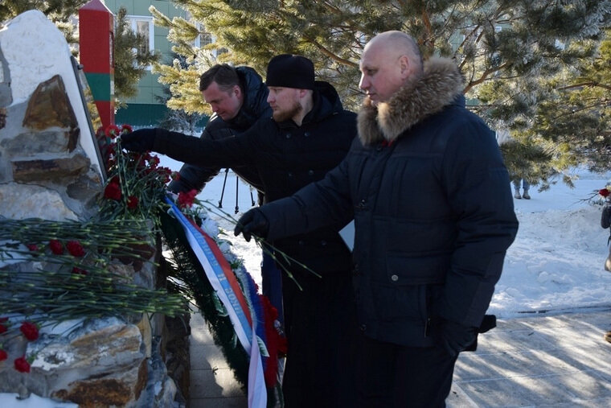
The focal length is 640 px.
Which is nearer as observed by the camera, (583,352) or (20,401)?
(20,401)

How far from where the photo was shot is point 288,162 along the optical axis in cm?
327

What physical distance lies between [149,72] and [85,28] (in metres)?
21.6

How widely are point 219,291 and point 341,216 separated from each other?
642 millimetres

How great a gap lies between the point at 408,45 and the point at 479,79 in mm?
3480

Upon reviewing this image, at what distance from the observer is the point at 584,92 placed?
8.15 meters

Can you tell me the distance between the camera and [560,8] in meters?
4.96

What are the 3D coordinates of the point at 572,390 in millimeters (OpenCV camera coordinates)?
(1651, 1152, 3934)

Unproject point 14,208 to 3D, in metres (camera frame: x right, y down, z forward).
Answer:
(-1.13, 0.02, 2.48)

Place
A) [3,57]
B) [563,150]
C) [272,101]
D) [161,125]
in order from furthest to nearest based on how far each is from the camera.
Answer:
[161,125] → [563,150] → [272,101] → [3,57]

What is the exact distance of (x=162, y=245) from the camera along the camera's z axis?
11.5 ft

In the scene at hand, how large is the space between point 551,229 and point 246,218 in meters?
8.54

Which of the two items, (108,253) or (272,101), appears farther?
(272,101)

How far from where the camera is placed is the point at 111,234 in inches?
93.8

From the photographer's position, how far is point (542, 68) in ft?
17.4

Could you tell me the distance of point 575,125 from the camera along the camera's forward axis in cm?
775

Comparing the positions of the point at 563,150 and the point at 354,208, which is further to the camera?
the point at 563,150

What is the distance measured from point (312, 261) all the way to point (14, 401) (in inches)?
59.3

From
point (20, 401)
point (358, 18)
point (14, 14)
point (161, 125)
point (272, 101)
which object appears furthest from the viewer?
point (161, 125)

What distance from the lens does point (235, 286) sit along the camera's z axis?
9.52ft

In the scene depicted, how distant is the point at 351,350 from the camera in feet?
9.70

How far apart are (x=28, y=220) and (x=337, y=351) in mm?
1613

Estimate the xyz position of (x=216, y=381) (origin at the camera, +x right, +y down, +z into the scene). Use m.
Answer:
(-0.56, 1.11, 3.98)
